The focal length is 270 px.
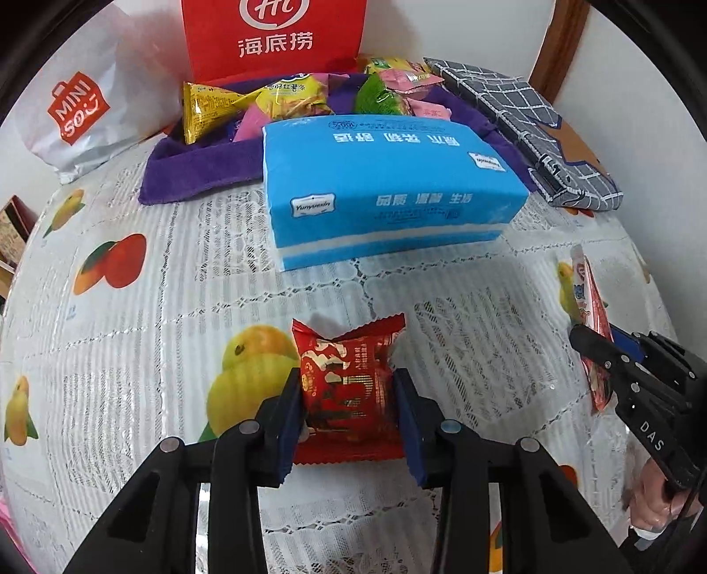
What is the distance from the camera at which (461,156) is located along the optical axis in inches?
5.10

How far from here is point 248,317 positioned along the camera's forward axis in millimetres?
138

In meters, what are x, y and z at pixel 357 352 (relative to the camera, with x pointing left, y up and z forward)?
(-0.003, -0.018, 0.105)

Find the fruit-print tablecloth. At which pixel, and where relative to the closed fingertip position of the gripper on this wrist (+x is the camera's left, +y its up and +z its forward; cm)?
(133, 353), offset (12.6, 0.7, -1.0)

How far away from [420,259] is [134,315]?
7.30 inches

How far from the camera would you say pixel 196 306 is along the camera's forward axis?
13.8 centimetres

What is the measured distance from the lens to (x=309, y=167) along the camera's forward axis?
112 mm

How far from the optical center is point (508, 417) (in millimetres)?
118

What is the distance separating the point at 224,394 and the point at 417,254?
13.7 cm

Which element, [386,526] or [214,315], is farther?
[214,315]

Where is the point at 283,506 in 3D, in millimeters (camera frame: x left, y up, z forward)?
(29, -88, 94)

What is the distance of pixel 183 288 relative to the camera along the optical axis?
0.143 metres

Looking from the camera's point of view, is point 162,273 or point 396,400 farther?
point 162,273

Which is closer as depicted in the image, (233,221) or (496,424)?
(496,424)

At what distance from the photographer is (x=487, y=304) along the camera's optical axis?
153 millimetres

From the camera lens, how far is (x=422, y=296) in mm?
152

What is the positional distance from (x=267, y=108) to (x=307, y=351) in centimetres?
17.7
